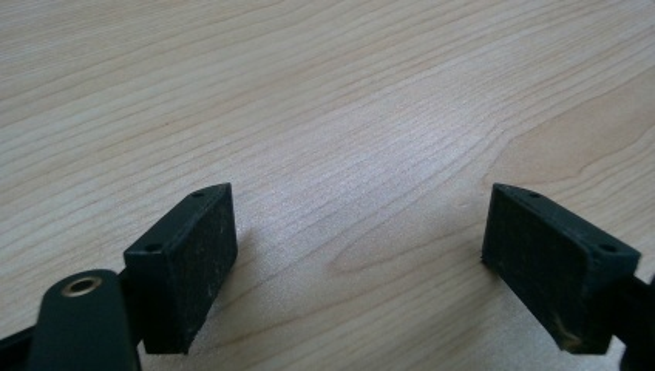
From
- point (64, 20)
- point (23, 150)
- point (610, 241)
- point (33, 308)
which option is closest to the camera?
point (610, 241)

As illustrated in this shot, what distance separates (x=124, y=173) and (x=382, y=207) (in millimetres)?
90

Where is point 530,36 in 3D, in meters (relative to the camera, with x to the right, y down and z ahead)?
(0.092, -0.068, 0.152)

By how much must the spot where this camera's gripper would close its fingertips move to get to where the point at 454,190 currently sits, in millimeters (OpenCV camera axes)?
(34, -6, 0)

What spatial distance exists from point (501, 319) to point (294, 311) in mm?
59

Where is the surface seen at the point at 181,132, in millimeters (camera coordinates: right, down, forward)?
(-55, -20, 125)

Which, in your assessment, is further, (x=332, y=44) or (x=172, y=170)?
(x=332, y=44)

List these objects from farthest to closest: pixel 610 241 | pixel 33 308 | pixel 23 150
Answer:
1. pixel 23 150
2. pixel 33 308
3. pixel 610 241

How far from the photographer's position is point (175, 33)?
152 mm

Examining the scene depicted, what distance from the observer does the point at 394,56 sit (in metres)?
0.145

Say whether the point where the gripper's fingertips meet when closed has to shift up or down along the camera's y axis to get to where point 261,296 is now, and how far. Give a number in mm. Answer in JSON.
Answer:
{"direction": "down", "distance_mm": 25}

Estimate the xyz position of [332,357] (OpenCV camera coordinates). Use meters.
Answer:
(0.001, 0.046, 0.090)

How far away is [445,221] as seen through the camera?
0.109 metres

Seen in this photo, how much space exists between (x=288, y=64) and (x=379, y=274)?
0.095 meters

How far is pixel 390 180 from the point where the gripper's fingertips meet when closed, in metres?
0.015

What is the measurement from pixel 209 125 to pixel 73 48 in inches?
3.15

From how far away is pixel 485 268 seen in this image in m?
0.101

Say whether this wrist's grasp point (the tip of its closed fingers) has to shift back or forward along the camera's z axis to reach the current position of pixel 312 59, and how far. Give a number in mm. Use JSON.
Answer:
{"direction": "forward", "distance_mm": 30}

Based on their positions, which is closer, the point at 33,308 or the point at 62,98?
the point at 33,308

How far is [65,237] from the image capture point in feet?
0.347

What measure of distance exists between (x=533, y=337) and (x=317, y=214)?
7.1cm

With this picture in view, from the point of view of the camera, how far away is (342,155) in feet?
0.396

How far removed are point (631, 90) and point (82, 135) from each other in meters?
0.217

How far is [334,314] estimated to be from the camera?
95 millimetres

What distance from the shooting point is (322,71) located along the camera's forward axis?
5.53 inches

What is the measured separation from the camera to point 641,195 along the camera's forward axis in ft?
0.371

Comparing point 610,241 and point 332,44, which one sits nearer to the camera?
point 610,241
